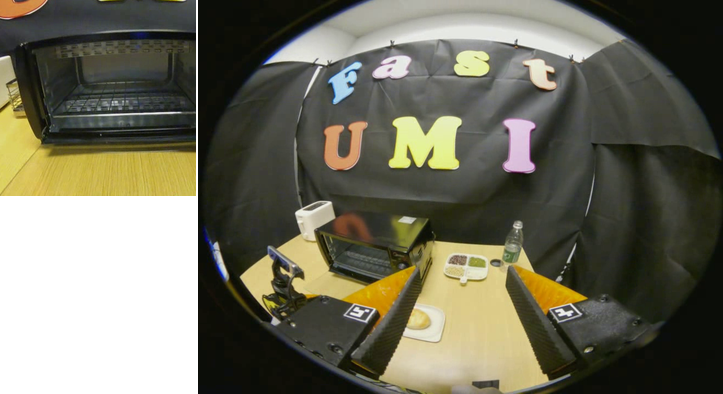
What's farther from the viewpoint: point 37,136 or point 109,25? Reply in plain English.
Point 109,25 is deeper.
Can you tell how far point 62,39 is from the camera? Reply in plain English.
Its depth is about 22.5 centimetres.
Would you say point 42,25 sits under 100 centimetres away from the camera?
Yes
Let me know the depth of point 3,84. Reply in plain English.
About 50.3 centimetres from the camera.
